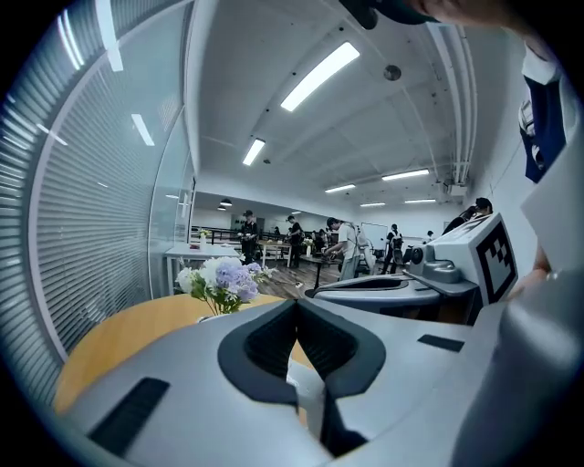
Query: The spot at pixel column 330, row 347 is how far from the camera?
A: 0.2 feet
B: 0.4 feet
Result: A
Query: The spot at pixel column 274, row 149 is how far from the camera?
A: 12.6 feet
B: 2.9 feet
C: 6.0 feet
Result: A
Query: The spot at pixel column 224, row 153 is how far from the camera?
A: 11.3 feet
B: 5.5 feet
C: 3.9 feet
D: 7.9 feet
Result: A
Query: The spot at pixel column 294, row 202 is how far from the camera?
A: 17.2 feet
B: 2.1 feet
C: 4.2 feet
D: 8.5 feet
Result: A
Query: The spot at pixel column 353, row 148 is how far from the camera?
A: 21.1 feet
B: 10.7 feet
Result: B
